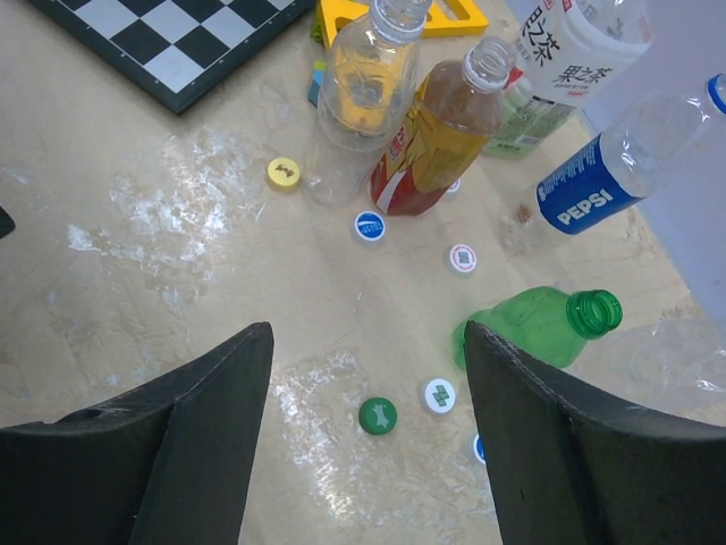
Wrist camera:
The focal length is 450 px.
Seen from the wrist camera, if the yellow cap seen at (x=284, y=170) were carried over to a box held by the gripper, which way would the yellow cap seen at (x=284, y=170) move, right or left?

right

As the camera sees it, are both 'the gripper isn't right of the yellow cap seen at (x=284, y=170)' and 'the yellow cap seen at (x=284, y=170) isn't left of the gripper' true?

no

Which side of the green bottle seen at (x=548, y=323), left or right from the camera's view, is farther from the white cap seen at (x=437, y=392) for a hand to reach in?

right

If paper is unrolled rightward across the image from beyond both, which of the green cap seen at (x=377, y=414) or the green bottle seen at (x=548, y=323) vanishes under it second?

the green bottle

